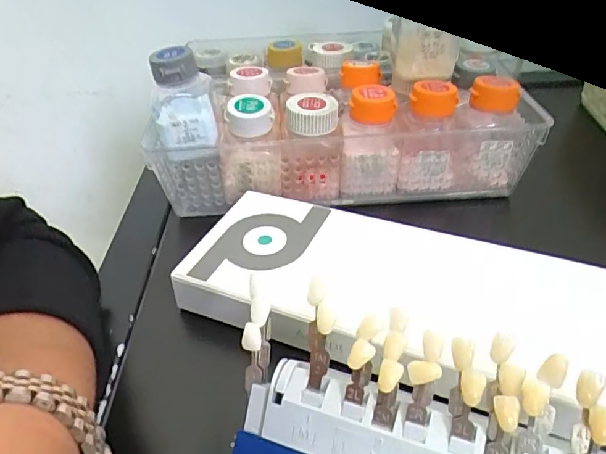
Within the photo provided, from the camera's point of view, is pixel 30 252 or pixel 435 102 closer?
pixel 30 252

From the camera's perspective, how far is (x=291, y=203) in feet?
1.013

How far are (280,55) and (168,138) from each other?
6.45 inches

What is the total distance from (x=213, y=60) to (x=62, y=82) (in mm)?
213

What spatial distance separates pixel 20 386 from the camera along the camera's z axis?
0.134 meters

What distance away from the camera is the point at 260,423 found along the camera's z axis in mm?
190

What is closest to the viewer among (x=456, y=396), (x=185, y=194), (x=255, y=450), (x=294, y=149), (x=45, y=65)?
(x=456, y=396)

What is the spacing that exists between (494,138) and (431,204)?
0.060 m

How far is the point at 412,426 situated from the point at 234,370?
14.7cm

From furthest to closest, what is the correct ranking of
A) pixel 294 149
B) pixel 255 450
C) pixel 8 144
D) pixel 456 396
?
pixel 8 144 → pixel 294 149 → pixel 255 450 → pixel 456 396

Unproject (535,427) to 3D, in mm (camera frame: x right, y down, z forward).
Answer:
(77, 66, 161)

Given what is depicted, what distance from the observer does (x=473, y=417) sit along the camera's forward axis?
166mm

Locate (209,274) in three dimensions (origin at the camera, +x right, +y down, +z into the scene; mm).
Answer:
(-50, 26, 263)

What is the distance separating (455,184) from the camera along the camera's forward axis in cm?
33.8

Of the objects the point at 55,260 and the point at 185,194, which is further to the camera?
the point at 185,194

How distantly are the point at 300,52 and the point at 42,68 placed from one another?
0.992ft

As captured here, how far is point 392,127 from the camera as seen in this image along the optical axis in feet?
1.076

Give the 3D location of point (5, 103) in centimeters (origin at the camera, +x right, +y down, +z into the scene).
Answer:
(-35.0, -14.5, 57.5)

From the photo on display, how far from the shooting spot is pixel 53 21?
18.79 inches

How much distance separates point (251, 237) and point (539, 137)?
19.7cm

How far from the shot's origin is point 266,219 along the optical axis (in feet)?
0.980

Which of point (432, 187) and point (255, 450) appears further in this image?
point (432, 187)

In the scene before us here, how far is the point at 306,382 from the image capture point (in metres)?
0.188
